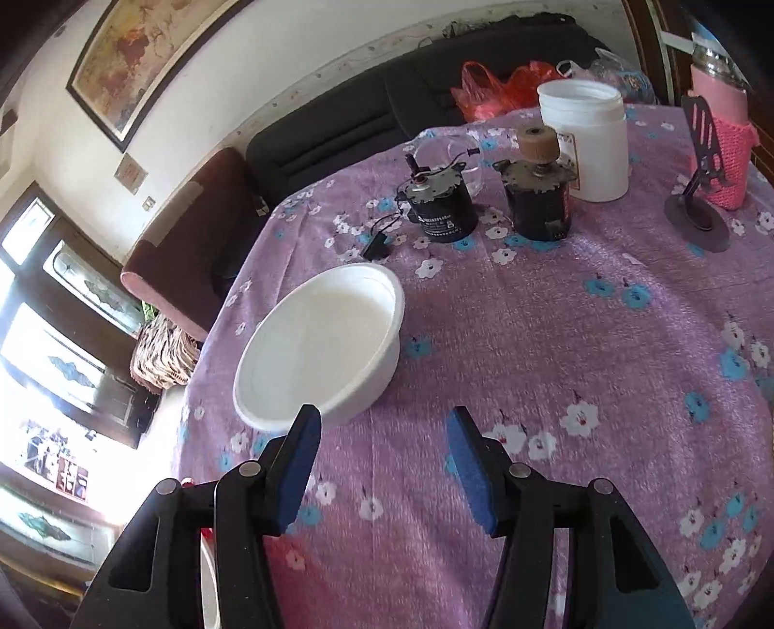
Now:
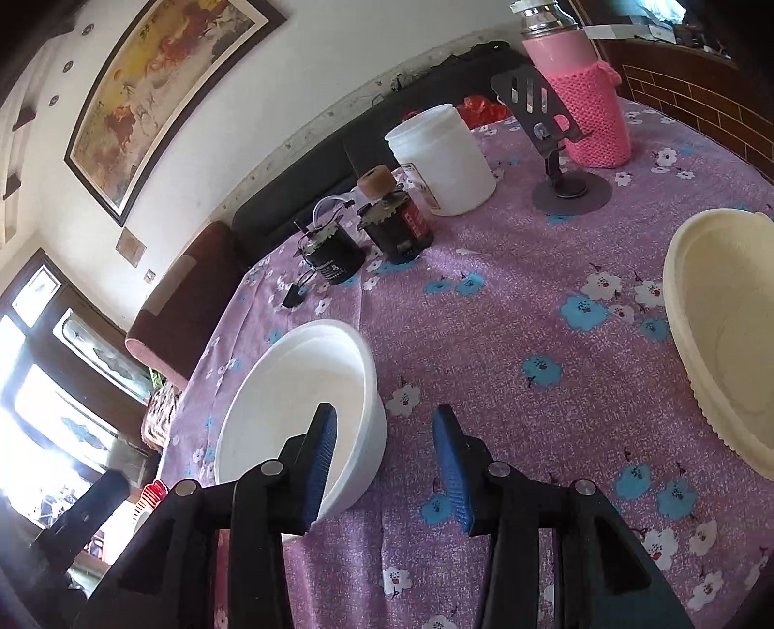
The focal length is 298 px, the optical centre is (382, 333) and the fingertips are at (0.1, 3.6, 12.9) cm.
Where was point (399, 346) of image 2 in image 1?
[566, 350]
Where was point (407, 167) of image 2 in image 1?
[563, 136]
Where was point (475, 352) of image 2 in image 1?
[646, 376]
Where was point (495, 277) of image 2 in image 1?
[662, 298]
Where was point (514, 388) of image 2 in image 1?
[680, 420]
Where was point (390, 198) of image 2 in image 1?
[547, 166]
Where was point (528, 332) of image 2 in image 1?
[687, 365]
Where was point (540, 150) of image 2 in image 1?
[696, 178]
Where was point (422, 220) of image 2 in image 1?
[569, 200]
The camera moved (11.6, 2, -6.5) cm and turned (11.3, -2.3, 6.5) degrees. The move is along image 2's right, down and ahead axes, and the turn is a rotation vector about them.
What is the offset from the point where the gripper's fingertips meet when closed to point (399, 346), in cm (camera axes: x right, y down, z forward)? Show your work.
Same point in image 1: (566, 350)
Lens distortion: too large to triangulate
Depth by eye ≈ 22.4 cm
Right of the camera = (x - centre x) * depth / focal length = (399 - 382) * 22.4 / 298 = 1.3 cm
Down from the camera = (y - centre y) * depth / focal length = (346 - 333) * 22.4 / 298 = 1.0 cm
Offset = (right, down, depth) - fingertips = (1.3, 1.0, 22.4) - (0.1, 3.6, 12.9) = (1.2, -2.6, 9.5) cm
Between the fingers? no
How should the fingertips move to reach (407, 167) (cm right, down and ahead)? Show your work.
Same point in image 1: (563, 136)
Lens distortion: too large to triangulate
Depth by eye ≈ 26.2 cm
Right of the camera ≈ 2.5 cm
Down from the camera ≈ -16.5 cm
Offset = (right, down, depth) - fingertips = (2.5, -16.5, 26.2) - (0.1, 3.6, 12.9) = (2.4, -20.1, 13.3) cm
Between the fingers? no
